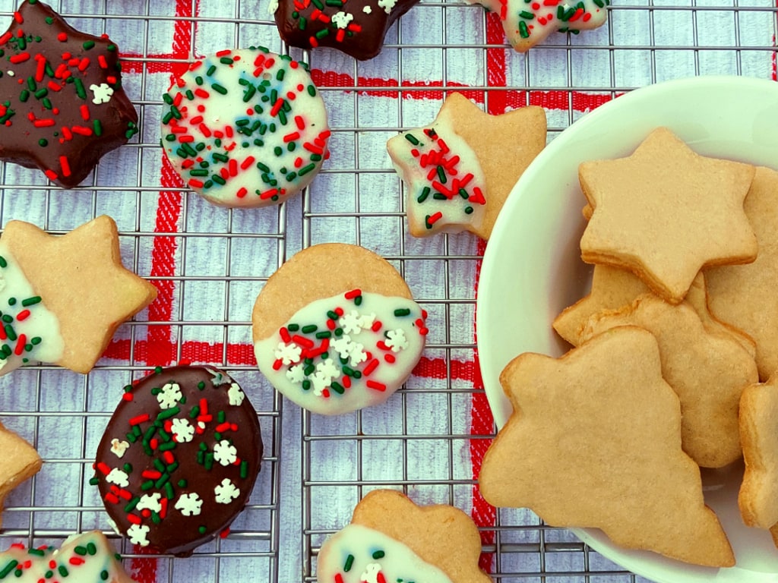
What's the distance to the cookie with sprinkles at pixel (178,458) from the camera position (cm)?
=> about 38.6 centimeters
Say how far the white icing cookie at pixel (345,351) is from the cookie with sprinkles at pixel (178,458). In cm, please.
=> about 6.7 centimeters
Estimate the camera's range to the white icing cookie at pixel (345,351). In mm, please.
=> about 387 millimeters
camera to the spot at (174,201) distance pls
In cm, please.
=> about 41.1 centimeters
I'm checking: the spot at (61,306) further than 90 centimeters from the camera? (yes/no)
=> no
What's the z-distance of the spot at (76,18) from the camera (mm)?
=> about 412 millimeters
